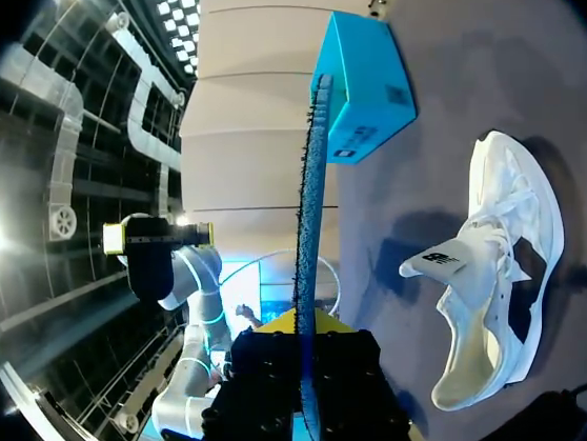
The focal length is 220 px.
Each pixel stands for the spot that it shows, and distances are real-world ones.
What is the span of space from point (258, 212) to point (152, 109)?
5295 mm

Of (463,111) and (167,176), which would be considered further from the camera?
(167,176)

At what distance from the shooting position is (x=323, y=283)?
208.8 cm

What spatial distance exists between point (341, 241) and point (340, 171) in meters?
0.28

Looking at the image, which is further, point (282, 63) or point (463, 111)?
point (282, 63)

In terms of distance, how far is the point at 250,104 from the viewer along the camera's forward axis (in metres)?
1.75

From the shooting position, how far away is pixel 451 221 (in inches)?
10.85

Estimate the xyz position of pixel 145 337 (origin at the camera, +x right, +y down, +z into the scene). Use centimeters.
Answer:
(-425.5, 322.2, 458.9)

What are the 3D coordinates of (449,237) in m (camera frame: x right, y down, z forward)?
(0.241, 0.024, 0.281)

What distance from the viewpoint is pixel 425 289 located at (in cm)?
33.6

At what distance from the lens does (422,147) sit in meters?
0.34

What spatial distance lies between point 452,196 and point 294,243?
5.682ft

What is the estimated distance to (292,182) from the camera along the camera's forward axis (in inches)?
72.72

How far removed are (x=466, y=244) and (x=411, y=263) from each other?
0.05 meters

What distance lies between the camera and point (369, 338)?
75 millimetres

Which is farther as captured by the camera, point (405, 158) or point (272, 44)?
point (272, 44)

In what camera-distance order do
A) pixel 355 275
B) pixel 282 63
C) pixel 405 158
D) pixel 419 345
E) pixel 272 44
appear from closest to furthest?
pixel 419 345
pixel 405 158
pixel 355 275
pixel 272 44
pixel 282 63

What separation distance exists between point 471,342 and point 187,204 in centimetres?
207.9

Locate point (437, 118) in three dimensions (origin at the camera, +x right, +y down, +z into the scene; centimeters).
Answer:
(23.6, -17.4, 28.4)

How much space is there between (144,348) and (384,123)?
7.08 metres

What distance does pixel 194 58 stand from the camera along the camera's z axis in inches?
169.70

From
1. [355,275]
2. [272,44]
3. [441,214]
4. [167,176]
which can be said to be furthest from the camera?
[167,176]

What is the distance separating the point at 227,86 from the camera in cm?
180.7
